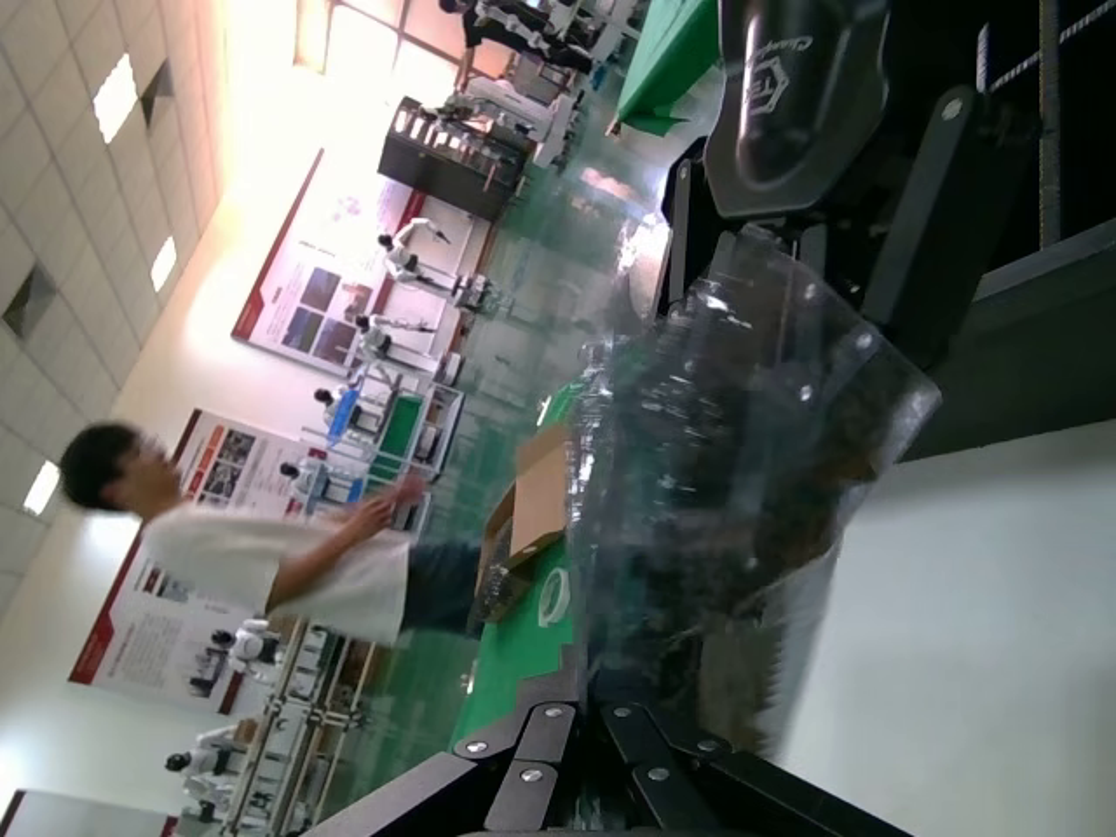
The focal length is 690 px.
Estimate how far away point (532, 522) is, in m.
1.197
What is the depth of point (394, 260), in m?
7.550
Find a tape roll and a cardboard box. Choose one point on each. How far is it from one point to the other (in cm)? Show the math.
Tape roll: at (555, 588), depth ≈ 110.6 cm
Cardboard box: at (532, 504), depth ≈ 124.6 cm
Offset across the image ≈ 12.4 cm
Depth offset = 124.6 − 110.6 = 14.0 cm
Total distance = √(offset across the image² + depth offset²) = √(12.4² + 14.0²) = 18.7 cm
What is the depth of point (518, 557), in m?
1.170
